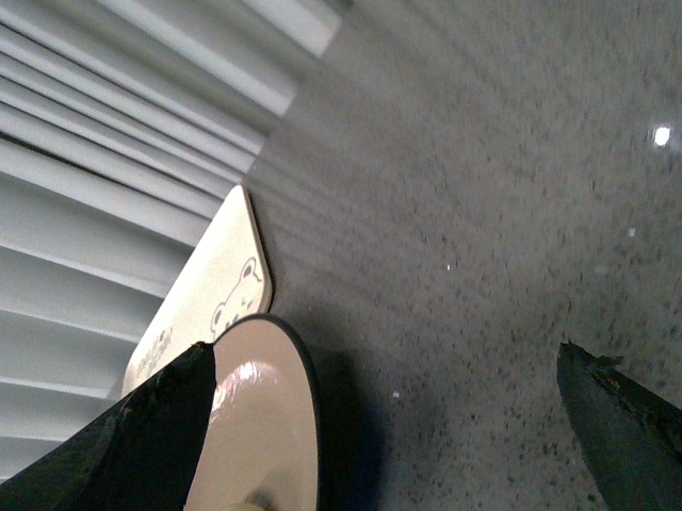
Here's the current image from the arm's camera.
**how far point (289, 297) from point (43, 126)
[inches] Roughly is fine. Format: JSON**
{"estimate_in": 15}

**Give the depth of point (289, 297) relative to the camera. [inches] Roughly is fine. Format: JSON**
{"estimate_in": 14}

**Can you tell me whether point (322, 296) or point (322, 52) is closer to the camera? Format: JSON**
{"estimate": "point (322, 296)"}

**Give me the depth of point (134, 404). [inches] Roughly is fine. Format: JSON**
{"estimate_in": 3}

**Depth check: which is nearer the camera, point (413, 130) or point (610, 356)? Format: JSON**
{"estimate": "point (610, 356)"}

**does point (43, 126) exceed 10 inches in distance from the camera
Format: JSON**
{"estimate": true}

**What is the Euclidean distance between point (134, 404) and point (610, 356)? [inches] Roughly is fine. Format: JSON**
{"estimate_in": 6}

